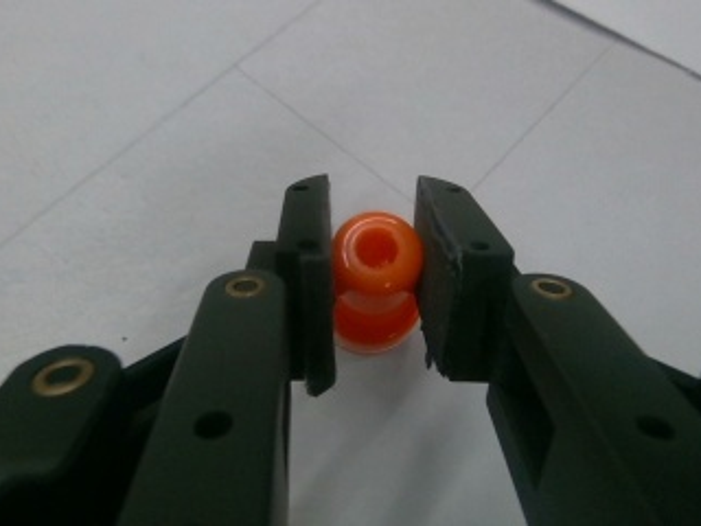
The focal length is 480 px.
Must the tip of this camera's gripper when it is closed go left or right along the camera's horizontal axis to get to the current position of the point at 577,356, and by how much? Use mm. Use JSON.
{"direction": "right", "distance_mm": 28}

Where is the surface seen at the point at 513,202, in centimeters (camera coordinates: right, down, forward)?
(4.7, -1.8, 14.0)

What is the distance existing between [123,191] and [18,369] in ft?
0.309

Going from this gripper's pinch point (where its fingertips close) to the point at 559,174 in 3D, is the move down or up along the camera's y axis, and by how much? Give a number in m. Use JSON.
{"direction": "up", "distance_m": 0.022}

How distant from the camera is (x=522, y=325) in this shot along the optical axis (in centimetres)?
7.4

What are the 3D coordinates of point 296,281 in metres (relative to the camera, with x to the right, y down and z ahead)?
(-0.009, 0.003, 0.083)

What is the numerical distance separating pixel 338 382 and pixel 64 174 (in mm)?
107

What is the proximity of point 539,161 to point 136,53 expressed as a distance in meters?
0.141

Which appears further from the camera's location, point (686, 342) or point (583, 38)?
point (583, 38)

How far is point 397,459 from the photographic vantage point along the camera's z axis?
113 mm

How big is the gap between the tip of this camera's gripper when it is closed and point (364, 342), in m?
0.023

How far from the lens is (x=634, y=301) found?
0.419 feet

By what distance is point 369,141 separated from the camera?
5.87 inches

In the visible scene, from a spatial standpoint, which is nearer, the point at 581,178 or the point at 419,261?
the point at 419,261

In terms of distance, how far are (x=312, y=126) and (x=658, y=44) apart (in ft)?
0.394

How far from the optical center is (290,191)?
105 millimetres

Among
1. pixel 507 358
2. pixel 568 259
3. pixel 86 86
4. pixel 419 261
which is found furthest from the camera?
pixel 86 86

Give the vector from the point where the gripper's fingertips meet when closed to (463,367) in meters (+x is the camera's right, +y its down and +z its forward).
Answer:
(0.019, 0.024, -0.017)

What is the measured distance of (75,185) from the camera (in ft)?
0.474

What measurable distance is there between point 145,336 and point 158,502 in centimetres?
8.9

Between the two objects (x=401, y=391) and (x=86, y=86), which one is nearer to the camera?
(x=401, y=391)

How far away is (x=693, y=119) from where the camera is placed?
0.492 feet

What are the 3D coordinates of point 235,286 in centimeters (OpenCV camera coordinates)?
(-1.9, 0.4, 7.9)

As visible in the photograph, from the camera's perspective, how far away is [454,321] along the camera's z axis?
3.43 inches

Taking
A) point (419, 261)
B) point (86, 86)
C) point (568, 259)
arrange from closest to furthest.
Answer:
1. point (419, 261)
2. point (568, 259)
3. point (86, 86)

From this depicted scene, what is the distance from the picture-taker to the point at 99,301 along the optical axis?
0.425 ft
